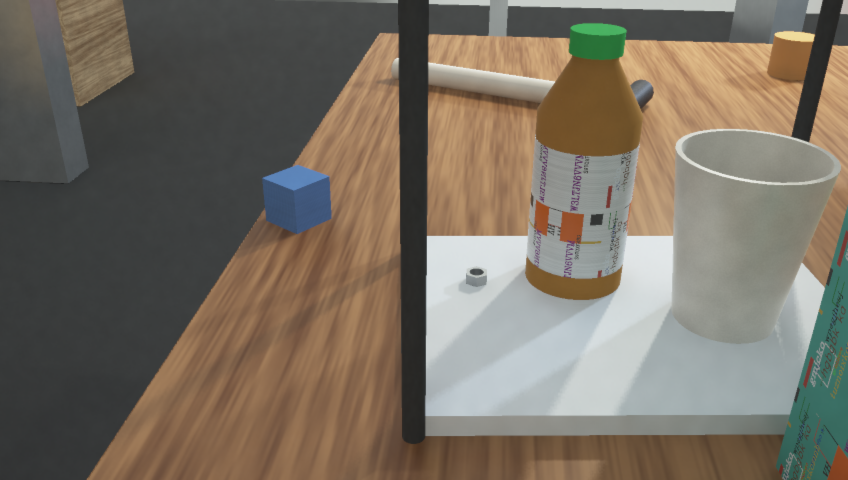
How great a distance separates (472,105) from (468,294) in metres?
0.416

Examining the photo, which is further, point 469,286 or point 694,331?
point 469,286

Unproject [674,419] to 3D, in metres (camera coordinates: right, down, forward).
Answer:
(0.122, 0.087, 0.384)

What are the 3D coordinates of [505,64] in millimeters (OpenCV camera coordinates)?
(104, -224, 1009)

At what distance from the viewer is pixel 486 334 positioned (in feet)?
1.454

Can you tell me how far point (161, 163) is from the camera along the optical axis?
2.541 m

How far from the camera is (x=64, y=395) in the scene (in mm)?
1494

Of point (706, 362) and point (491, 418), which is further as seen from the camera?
point (706, 362)

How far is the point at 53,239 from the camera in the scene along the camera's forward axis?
2065mm

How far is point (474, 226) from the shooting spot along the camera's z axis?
1.945 feet

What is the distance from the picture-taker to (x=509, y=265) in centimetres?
51.4

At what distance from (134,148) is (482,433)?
99.12 inches

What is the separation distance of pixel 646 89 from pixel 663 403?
0.520m

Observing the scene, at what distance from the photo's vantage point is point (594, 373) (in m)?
0.412

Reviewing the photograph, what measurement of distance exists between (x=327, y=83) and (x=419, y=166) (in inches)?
123.57

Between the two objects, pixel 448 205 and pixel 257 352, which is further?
pixel 448 205

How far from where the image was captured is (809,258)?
551 millimetres

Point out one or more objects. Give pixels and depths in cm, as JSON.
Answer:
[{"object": "bottle", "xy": [584, 170], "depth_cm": 43.8}, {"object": "cylinder", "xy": [790, 55], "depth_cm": 94.3}]
